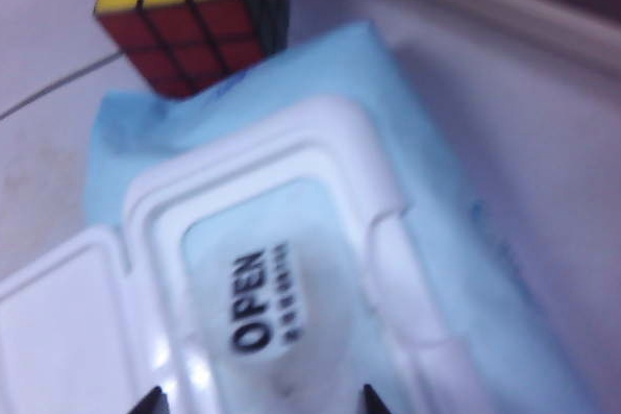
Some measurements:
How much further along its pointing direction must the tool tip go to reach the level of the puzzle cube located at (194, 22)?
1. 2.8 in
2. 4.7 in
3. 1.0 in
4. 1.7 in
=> 2. 4.7 in
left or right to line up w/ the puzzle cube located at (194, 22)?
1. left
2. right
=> 1. left
